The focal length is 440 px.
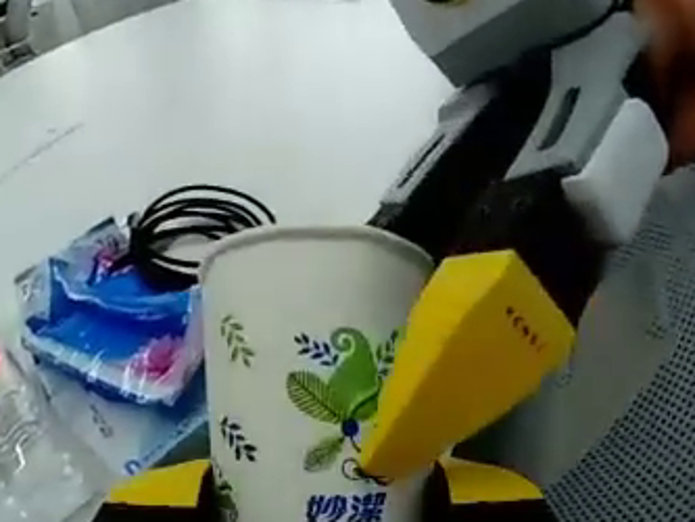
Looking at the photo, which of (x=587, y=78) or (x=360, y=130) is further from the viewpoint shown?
(x=360, y=130)

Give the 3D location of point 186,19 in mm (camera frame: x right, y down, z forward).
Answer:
(-412, -637, 976)

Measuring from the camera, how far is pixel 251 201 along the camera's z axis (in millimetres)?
344

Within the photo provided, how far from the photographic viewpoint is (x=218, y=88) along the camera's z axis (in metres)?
0.583

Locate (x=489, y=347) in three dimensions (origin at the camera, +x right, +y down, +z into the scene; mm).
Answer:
(27, 16, 79)

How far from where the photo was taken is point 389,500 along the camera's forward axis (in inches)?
3.46

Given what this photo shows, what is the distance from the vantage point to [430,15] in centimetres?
12.9

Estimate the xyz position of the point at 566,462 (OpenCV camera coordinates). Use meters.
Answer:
(0.129, 0.115, 0.214)

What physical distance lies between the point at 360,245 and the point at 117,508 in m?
0.082

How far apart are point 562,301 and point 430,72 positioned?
66.7cm

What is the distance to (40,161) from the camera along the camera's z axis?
445mm

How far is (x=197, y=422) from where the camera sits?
20.1 centimetres

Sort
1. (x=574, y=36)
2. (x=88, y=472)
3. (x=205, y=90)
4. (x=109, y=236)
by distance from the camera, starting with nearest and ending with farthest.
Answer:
(x=574, y=36) → (x=88, y=472) → (x=109, y=236) → (x=205, y=90)

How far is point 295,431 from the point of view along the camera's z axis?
0.088m

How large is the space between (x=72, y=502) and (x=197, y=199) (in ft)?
0.831

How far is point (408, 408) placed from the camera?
0.082 meters

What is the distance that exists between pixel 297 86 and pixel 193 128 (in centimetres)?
17.5

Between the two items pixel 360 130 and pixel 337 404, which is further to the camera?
pixel 360 130

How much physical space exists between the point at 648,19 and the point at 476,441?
8.65 inches

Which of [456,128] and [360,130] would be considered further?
[360,130]

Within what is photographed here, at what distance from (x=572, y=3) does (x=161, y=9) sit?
1434 mm

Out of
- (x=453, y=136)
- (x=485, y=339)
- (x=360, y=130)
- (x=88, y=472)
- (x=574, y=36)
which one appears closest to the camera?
(x=485, y=339)

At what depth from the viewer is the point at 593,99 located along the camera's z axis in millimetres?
89
